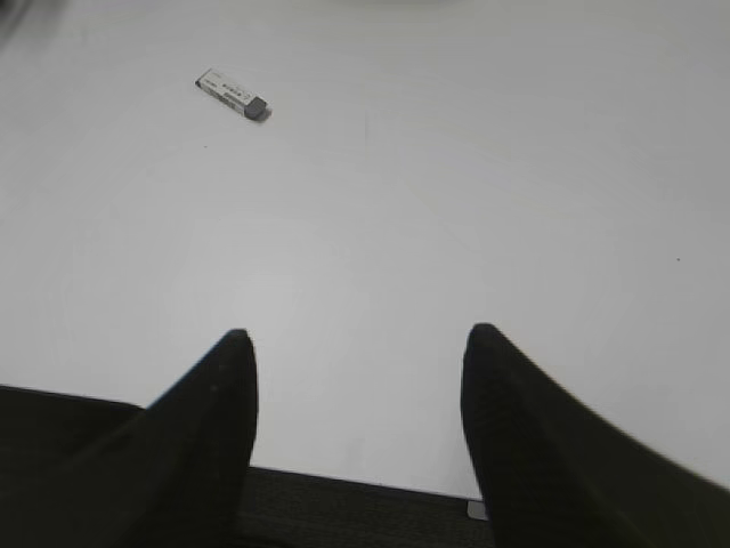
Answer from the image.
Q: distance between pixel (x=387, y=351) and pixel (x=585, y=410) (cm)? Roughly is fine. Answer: 25
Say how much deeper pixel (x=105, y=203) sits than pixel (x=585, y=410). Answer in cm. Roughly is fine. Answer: 30
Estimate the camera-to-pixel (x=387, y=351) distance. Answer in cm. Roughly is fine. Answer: 34
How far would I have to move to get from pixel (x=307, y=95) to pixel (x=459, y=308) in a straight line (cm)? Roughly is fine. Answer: 20
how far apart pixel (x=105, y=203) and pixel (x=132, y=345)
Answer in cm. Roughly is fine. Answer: 11
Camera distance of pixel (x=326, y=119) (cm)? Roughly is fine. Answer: 41
